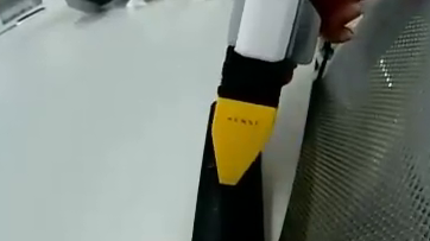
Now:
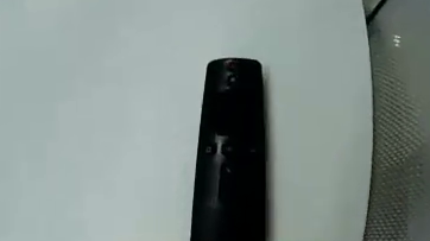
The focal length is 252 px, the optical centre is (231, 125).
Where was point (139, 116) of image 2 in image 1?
[80, 159]
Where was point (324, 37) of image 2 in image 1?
hidden
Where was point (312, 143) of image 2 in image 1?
hidden
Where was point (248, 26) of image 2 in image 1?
[191, 93]
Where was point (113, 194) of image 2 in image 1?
[44, 215]
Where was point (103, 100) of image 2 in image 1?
[60, 143]
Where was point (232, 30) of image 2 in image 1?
[175, 96]
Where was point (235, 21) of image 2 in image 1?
[181, 89]
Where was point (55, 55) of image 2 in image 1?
[37, 102]
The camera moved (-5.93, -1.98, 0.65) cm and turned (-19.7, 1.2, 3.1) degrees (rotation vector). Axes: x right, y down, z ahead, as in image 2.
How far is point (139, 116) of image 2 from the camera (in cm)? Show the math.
Same point in image 1: (80, 159)
Lens distortion: too large to triangulate
Depth by eye ≈ 16.1 cm
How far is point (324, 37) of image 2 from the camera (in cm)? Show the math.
Same point in image 1: hidden, so can't triangulate
Depth by eye ≈ 19.1 cm
